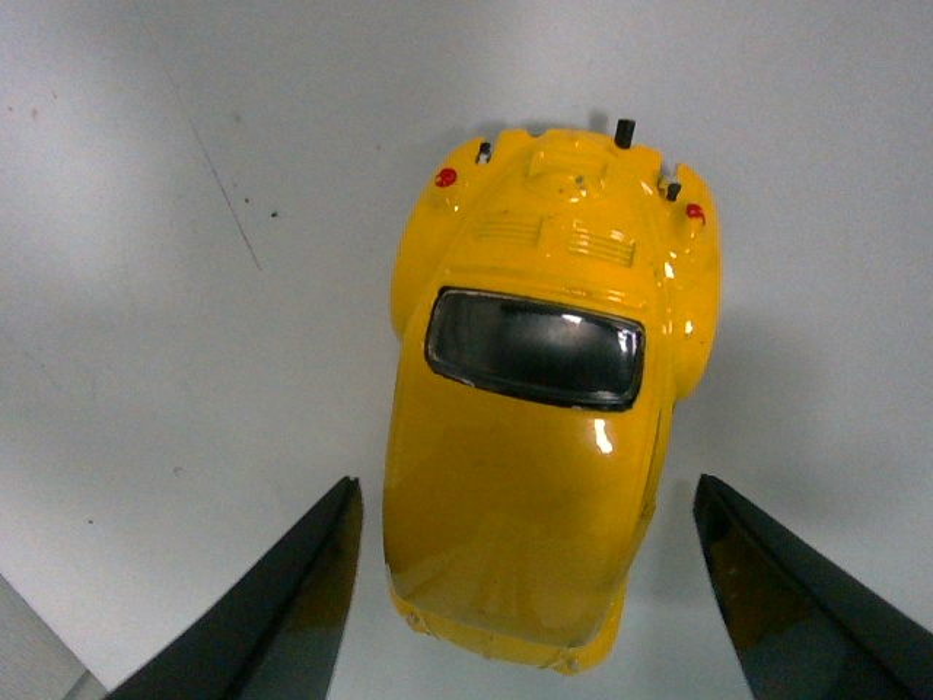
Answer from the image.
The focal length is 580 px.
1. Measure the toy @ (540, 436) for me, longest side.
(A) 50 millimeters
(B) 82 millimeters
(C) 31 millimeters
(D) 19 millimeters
B
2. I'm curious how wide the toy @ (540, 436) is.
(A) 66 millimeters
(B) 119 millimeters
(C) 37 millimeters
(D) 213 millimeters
C
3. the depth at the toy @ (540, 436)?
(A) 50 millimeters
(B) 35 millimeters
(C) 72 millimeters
C
